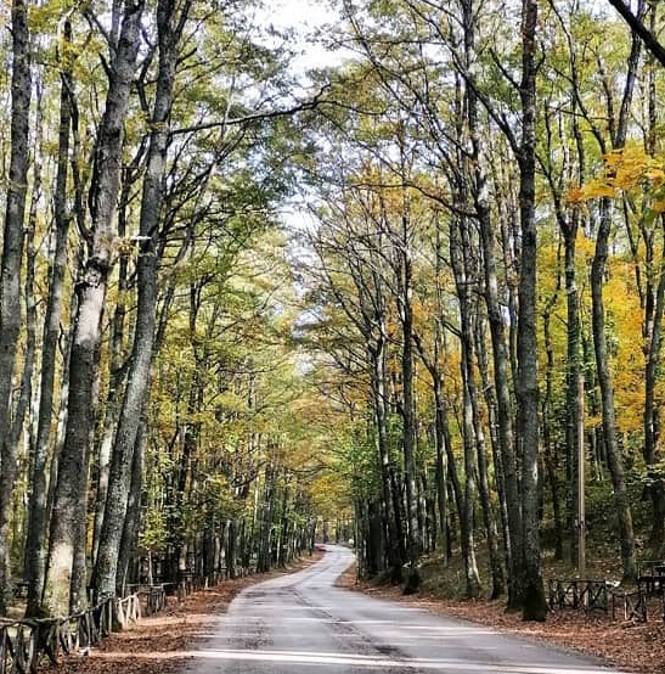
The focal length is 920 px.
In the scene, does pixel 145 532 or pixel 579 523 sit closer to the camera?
pixel 579 523

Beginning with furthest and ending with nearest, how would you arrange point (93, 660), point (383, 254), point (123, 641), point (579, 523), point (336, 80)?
1. point (383, 254)
2. point (579, 523)
3. point (336, 80)
4. point (123, 641)
5. point (93, 660)

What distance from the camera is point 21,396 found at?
2402 cm

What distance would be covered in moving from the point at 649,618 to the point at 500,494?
24.3 feet

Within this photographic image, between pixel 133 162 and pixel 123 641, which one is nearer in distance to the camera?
pixel 123 641

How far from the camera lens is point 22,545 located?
44938 millimetres

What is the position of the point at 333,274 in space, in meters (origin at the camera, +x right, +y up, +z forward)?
(0.11, 2.44, 35.29)

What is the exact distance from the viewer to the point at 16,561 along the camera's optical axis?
4450 cm

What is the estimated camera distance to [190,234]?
2415 cm

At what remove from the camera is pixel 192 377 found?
33.1 metres

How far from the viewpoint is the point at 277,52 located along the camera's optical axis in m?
20.9

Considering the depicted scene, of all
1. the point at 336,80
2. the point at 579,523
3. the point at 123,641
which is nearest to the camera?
the point at 123,641

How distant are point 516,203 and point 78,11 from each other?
50.8 feet

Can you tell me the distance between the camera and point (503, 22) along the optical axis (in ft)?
76.6

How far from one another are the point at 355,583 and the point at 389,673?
134ft

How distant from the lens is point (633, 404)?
31273mm

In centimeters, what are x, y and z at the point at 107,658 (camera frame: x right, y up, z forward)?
(-335, -485, 1451)

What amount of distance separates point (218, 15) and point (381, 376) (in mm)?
16816

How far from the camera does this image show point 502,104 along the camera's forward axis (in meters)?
22.6

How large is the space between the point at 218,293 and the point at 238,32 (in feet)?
36.3

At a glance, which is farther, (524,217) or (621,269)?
(621,269)

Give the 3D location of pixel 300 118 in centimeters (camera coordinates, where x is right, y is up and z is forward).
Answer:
(-71, 515, 2154)

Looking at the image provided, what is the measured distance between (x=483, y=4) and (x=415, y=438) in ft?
61.7
